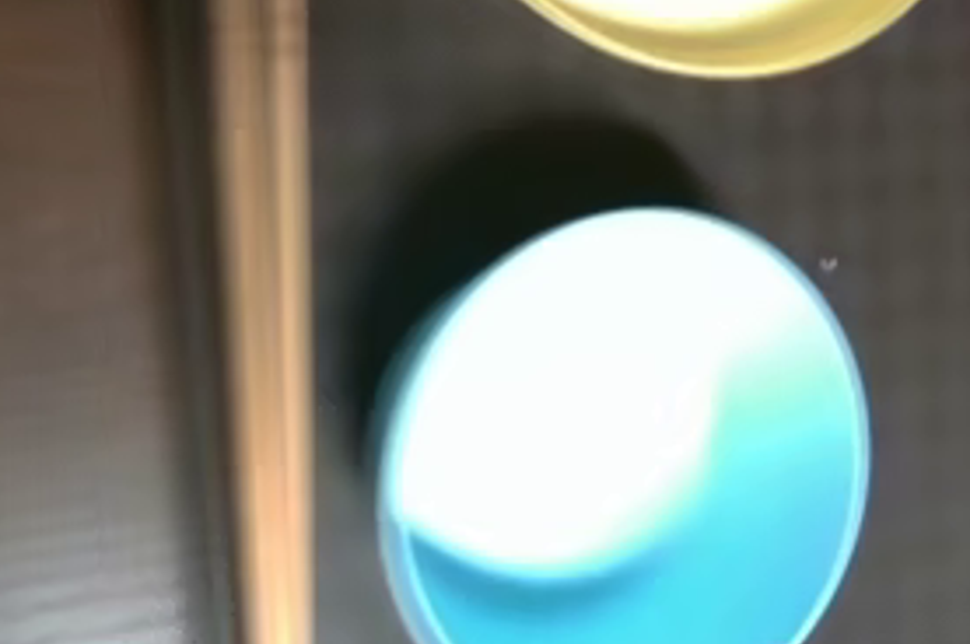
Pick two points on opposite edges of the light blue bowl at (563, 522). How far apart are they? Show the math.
True size ≈ 12.1 cm
Opposite edges: (417, 643), (825, 307)
Apparent size = √((825 - 417)² + (643 - 307)²) = 529 px
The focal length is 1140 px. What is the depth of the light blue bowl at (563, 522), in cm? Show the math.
Depth = focal length × true size / apparent size = 1140 × 12.1 / 529 = 26.1 cm
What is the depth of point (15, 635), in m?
0.26
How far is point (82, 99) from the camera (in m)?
0.26
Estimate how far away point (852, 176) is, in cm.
32.0
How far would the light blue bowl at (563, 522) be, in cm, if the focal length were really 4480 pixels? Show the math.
Depth = focal length × true size / apparent size = 4480 × 12.1 / 529 = 102.5 cm
